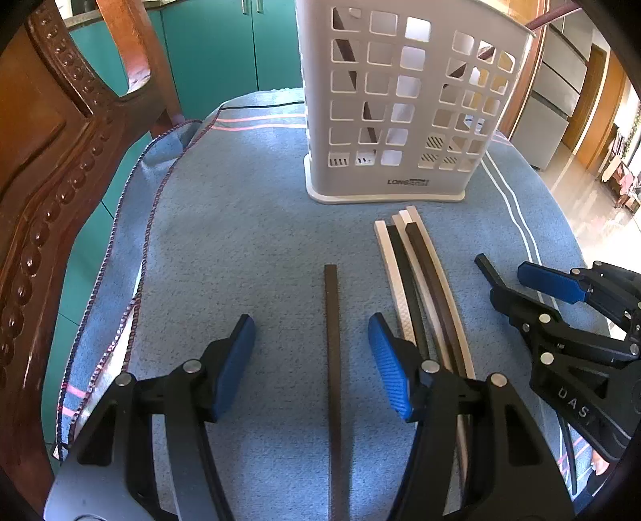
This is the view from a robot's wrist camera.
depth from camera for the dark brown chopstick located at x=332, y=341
Roughly 0.116 m
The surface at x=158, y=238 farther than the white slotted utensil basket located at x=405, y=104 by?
Roughly 0.026 m
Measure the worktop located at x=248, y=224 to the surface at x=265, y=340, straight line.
Roughly 0.075 m
